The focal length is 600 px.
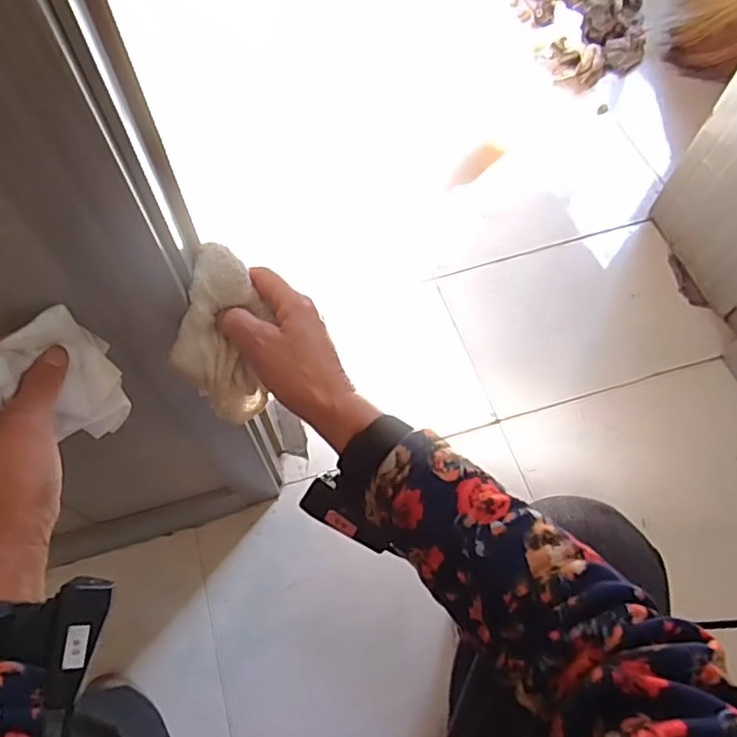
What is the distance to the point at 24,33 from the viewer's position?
241 millimetres

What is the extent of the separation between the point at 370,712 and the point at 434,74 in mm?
1254

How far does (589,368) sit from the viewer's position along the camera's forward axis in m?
1.072

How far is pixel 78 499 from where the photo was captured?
846 mm

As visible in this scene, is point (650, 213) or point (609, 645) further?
point (650, 213)

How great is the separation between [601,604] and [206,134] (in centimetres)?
121.5

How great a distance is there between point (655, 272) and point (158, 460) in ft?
2.955

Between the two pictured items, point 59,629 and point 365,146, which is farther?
point 365,146

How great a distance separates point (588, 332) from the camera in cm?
108.2

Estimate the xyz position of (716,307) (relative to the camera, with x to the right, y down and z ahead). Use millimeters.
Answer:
(598, -106, 1074)

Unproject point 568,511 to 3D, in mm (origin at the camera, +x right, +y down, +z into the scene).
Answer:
(141, 102, 442)

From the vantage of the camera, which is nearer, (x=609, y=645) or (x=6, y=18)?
(x=6, y=18)

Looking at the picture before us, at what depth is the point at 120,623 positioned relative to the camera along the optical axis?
2.807 feet

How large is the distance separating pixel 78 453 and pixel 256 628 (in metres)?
0.353

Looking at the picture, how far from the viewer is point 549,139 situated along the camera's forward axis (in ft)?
4.202

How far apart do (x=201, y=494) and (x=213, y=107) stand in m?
0.844

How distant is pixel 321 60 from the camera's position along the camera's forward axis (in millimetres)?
1362

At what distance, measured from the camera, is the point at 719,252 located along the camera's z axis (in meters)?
1.020

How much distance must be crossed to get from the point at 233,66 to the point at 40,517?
121.3 centimetres

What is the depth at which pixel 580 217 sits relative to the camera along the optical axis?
44.43 inches

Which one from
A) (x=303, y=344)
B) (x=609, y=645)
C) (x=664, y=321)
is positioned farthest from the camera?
(x=664, y=321)

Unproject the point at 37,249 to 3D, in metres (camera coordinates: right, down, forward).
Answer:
(-0.205, -0.074, 0.358)

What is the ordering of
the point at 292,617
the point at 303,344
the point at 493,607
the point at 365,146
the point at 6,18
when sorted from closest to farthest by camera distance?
the point at 6,18
the point at 493,607
the point at 303,344
the point at 292,617
the point at 365,146
